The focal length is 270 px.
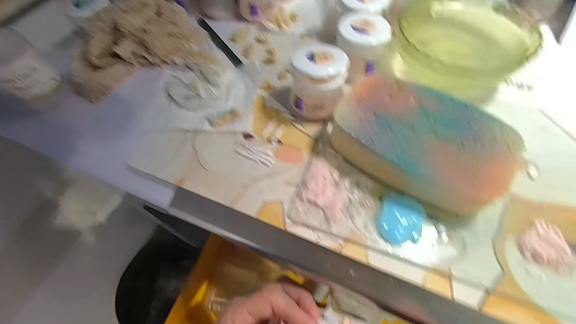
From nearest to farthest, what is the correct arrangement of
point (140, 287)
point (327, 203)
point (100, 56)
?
point (327, 203)
point (100, 56)
point (140, 287)

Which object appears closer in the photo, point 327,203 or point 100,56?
point 327,203

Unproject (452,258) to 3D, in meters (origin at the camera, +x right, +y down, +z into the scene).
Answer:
(0.118, 0.069, 0.193)

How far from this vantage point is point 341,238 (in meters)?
0.206

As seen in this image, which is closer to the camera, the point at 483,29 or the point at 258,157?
the point at 258,157

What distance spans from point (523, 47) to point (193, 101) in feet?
1.082

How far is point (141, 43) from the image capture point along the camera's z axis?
1.023ft

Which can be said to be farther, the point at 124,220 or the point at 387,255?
the point at 124,220

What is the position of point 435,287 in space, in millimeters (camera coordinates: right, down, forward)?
(102, 87, 186)

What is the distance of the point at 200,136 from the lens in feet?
0.873

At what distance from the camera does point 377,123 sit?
21.6 centimetres

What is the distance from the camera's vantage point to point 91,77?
0.312m

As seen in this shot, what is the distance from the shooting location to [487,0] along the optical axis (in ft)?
0.929

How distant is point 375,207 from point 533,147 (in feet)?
0.510

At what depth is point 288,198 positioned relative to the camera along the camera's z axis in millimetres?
226

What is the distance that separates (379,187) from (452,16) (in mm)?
218

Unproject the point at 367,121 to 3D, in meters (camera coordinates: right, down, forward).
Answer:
(0.064, -0.032, 0.216)

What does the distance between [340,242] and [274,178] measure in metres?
0.077

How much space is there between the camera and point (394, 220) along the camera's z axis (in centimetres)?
20.8

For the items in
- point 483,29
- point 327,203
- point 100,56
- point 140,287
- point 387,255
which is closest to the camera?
point 387,255

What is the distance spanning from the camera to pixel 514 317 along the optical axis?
176 millimetres

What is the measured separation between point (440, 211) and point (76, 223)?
0.737m

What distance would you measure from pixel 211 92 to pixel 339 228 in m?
0.193
